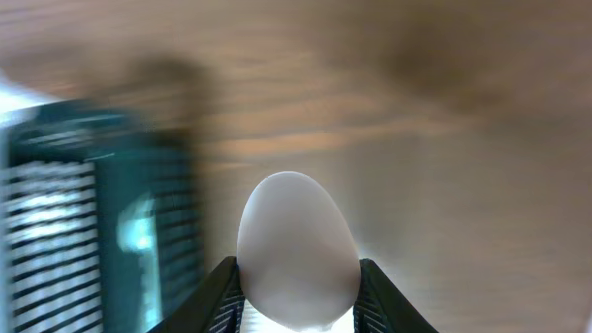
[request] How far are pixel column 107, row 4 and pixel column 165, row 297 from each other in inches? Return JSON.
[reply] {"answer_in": 11.0}
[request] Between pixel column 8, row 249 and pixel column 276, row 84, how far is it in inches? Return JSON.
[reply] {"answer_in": 9.3}
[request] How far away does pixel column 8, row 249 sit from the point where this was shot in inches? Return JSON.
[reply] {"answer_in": 9.3}
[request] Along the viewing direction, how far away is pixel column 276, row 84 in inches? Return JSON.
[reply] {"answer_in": 10.8}
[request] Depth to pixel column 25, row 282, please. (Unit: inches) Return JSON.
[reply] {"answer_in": 9.6}
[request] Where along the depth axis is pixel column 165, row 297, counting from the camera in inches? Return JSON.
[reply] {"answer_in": 9.2}
